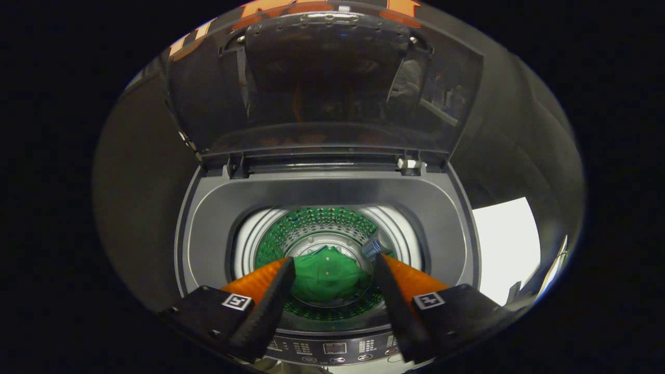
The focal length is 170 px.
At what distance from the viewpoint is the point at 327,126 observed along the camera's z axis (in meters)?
0.205

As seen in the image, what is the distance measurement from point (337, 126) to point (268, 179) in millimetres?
117

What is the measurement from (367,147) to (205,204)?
0.244 meters

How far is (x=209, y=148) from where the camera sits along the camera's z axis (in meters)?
0.200

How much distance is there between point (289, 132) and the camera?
20.7cm

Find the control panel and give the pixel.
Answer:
(335, 350)

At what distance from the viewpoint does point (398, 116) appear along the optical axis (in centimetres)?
19.2

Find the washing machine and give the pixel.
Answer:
(332,192)

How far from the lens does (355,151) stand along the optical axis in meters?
0.239

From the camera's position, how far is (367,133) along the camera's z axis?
0.216m

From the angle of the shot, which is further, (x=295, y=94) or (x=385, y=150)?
(x=385, y=150)

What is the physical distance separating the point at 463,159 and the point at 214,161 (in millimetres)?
1134

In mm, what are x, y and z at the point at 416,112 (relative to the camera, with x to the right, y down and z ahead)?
(109, -122, 186)

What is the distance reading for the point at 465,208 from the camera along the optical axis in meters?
0.192

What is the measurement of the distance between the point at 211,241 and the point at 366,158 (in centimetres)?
26.2

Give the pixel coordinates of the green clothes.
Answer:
[324, 278]

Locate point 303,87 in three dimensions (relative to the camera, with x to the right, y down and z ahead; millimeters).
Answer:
(-40, -138, 156)

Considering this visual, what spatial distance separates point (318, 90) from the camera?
0.161 m

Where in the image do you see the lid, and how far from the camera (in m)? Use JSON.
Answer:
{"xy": [322, 83], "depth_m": 0.153}

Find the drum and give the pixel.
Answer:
(317, 221)

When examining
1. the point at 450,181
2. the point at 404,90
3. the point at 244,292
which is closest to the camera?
the point at 244,292
